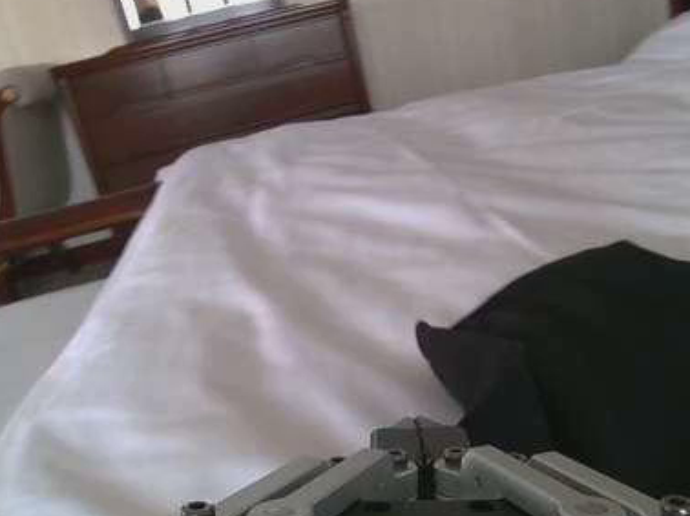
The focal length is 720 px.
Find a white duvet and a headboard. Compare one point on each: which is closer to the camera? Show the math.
White duvet: pixel (245, 345), depth: about 48.2 cm
Headboard: pixel (146, 101), depth: about 278.1 cm
Depths: 48.2 < 278.1
Closer: white duvet
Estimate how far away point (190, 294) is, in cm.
61.6
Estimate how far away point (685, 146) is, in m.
0.710
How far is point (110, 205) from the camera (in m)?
1.422
